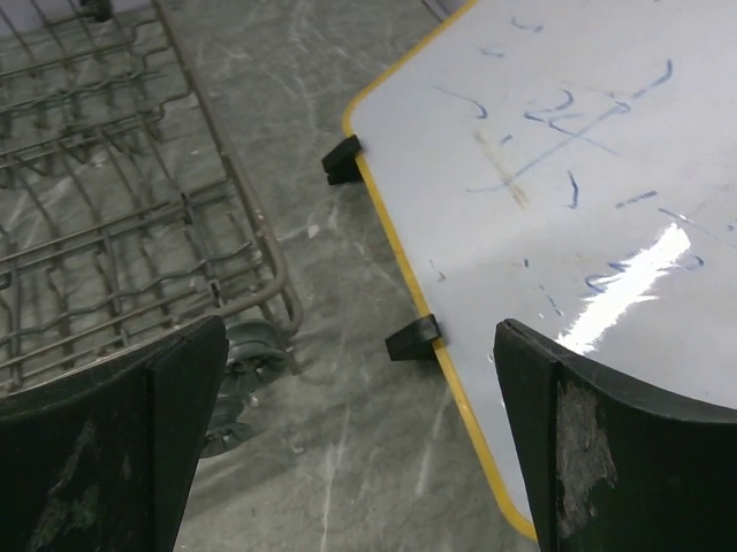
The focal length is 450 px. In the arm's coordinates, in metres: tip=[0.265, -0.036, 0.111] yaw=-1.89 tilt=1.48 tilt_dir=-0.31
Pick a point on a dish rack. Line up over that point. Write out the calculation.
Dish rack: at (136, 232)
Where the gripper would land: (380, 420)
Error right in the picture ≈ -0.173 m
Error up in the picture ≈ 0.130 m
Picture right, in the arm's axes = (cos(yaw), sin(yaw)) = (cos(-1.89), sin(-1.89)) = (-0.314, -0.949)
Picture up, in the arm's axes = (-sin(yaw), cos(yaw)) = (0.949, -0.314)
Move = error right × picture right + error up × picture up = -0.173 × (-0.314, -0.949) + 0.130 × (0.949, -0.314) = (0.178, 0.123) m
Goal = tip + move = (0.265, -0.036) + (0.178, 0.123) = (0.443, 0.087) m
Length of the move = √(0.178² + 0.123²) = 0.216 m
Lined up to begin with (within 0.02 m)? 0.216 ≥ 0.02, so no
